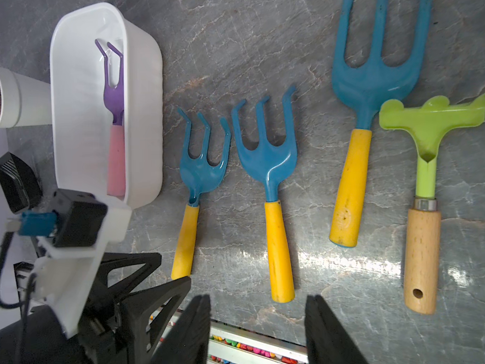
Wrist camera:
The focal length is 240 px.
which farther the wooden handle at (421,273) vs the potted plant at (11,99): The potted plant
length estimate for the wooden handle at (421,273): 78 millimeters
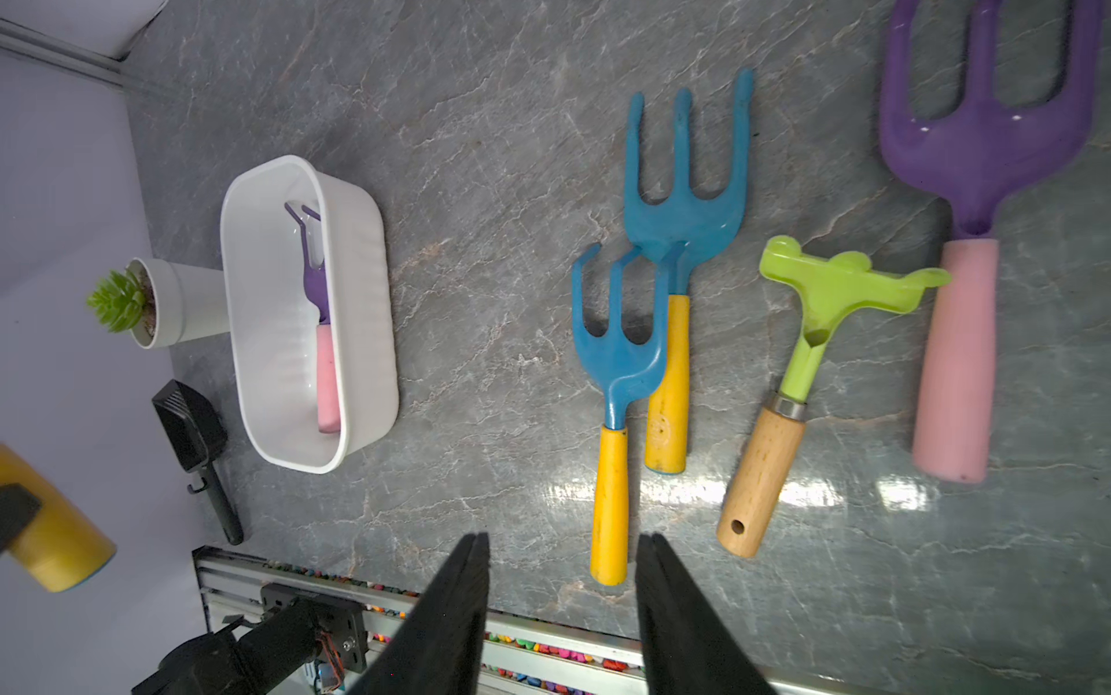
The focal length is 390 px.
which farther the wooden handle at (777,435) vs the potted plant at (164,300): The potted plant
